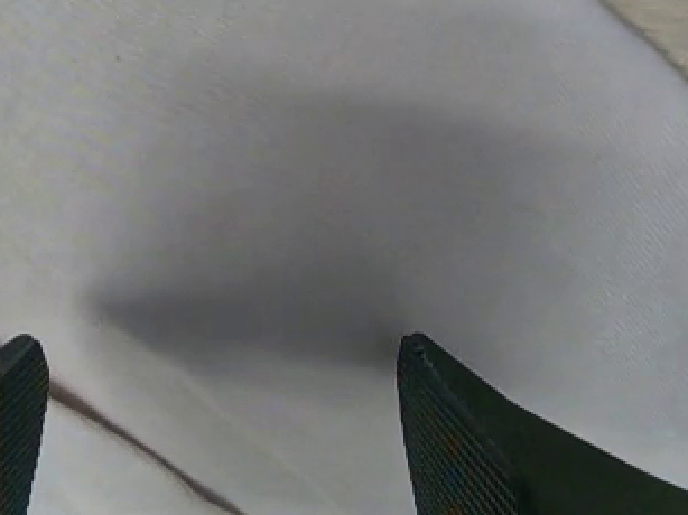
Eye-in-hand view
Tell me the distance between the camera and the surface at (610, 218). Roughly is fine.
14 cm.
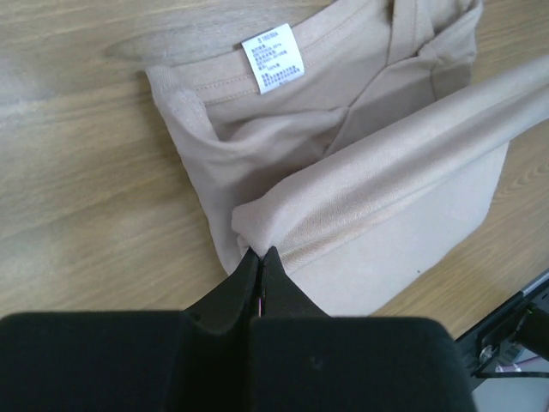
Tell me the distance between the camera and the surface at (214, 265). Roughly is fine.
23 cm.
